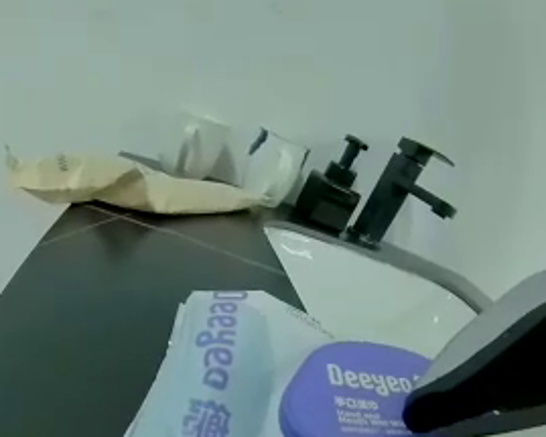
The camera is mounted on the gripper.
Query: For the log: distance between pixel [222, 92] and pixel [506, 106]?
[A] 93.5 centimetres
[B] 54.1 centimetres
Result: [B]
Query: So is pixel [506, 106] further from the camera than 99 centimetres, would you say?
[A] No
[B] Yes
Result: [A]
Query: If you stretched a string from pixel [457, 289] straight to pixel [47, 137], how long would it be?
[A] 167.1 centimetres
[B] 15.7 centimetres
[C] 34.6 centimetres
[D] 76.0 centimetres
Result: [D]
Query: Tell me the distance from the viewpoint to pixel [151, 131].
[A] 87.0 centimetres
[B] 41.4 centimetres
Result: [B]
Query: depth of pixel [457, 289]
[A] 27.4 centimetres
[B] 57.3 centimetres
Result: [B]
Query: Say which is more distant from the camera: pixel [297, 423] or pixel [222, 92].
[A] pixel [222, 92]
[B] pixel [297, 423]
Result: [A]
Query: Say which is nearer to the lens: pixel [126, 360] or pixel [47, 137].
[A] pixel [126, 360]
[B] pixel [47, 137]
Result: [A]
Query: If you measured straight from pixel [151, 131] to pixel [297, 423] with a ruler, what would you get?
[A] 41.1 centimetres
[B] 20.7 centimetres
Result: [A]
